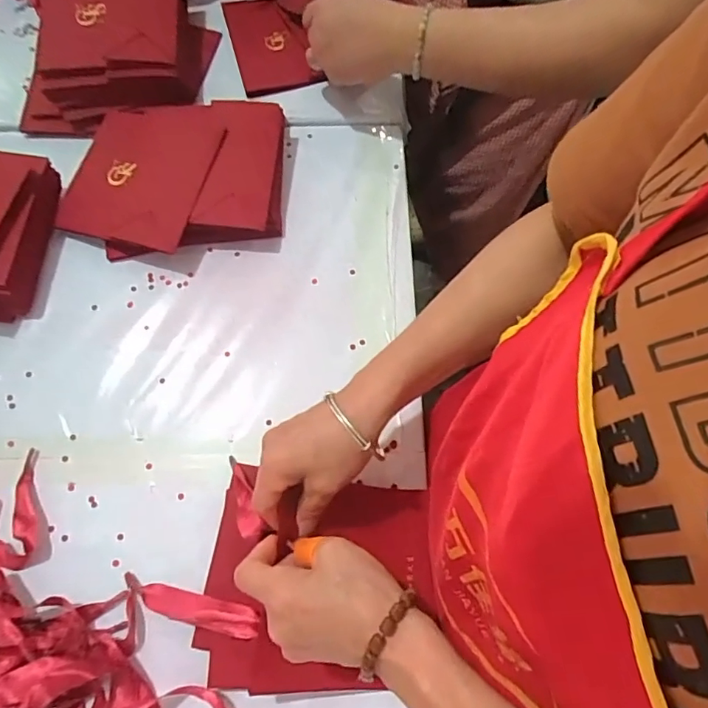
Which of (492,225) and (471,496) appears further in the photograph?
(492,225)

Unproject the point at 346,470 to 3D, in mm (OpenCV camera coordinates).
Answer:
(-5, 75, 330)

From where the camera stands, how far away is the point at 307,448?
0.330 m

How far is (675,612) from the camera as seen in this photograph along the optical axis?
14.1 cm

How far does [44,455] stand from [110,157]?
11.50 inches

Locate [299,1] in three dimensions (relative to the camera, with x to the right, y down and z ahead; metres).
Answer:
(-0.058, -0.369, 0.536)

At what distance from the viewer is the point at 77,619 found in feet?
1.273

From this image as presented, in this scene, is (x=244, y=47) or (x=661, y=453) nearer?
(x=661, y=453)

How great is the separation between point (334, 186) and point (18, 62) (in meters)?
0.399

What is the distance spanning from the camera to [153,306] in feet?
1.577

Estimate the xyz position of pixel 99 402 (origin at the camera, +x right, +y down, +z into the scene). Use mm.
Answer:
(-226, 43, 453)

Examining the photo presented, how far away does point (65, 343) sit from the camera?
0.471 m

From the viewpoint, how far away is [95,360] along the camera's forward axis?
467 millimetres

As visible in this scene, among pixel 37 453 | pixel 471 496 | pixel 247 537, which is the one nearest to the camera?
pixel 471 496

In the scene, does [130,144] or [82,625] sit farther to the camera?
[130,144]

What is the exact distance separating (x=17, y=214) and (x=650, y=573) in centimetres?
54.5

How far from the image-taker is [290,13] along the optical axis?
0.559 meters

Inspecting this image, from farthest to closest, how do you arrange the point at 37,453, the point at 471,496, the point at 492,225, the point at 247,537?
the point at 492,225 > the point at 37,453 > the point at 247,537 > the point at 471,496

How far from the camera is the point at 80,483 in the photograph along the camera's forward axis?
430 millimetres

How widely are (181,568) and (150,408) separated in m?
0.137

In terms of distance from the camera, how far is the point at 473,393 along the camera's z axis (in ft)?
1.044

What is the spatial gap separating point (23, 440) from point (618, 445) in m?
0.463

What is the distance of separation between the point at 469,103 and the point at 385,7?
189mm
